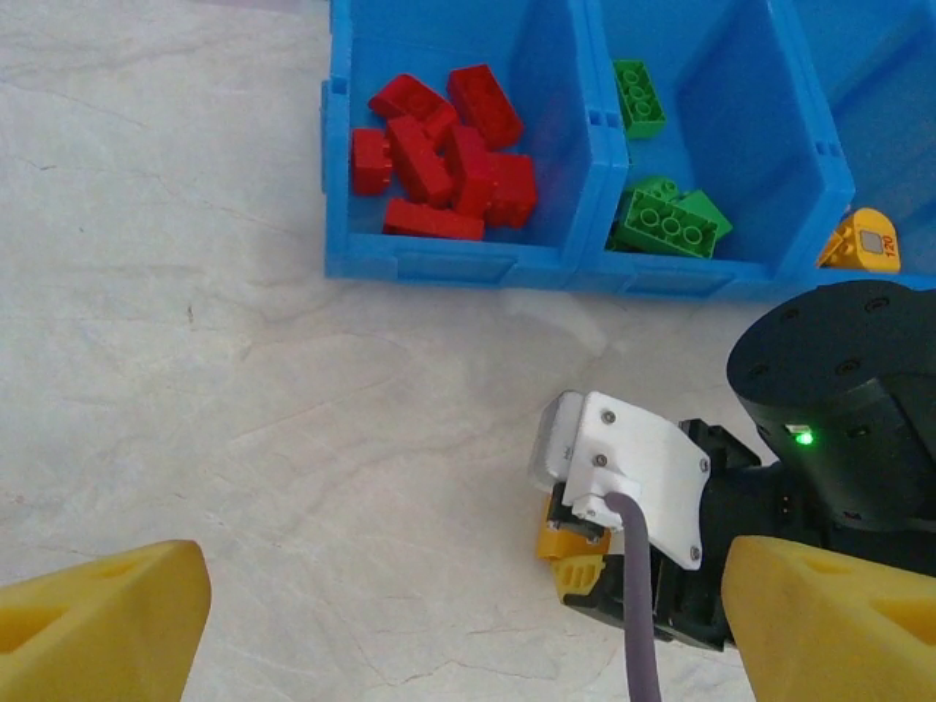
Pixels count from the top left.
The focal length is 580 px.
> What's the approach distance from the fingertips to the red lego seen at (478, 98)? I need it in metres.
0.393m
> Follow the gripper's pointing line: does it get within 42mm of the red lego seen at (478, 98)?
No
